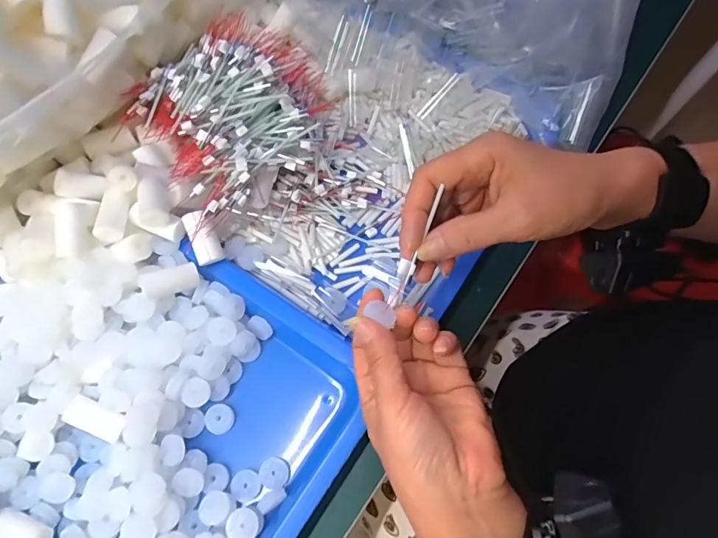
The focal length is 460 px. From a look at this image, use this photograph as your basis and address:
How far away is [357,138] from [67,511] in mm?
365

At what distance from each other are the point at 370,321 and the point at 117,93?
0.911 ft

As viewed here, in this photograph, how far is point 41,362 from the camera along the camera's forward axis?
1.094 feet

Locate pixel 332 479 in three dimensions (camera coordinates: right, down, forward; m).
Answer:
(-0.017, 0.140, 0.302)

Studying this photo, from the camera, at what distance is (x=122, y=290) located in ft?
1.14

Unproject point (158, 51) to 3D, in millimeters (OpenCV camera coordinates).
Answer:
(-170, -185, 386)

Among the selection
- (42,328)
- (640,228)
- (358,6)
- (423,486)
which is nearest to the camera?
(423,486)

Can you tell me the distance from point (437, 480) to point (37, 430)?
285 mm

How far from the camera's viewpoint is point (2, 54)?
0.29m

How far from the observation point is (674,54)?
82.3 centimetres

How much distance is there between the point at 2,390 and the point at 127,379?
0.291 feet

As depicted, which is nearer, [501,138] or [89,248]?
[501,138]

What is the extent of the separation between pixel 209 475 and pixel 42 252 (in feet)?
0.65

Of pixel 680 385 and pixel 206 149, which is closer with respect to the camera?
pixel 680 385

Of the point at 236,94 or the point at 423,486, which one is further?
the point at 236,94

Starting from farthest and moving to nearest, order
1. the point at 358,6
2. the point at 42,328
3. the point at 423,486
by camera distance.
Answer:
the point at 358,6, the point at 42,328, the point at 423,486

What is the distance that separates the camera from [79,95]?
33.7cm

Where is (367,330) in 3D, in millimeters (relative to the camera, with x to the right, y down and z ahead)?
(5, 37, 271)

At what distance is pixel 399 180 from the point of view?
404mm

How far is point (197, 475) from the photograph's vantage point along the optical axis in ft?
1.05

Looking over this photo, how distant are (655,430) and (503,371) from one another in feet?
0.63

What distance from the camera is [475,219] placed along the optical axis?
0.26 meters

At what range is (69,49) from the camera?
1.099 feet
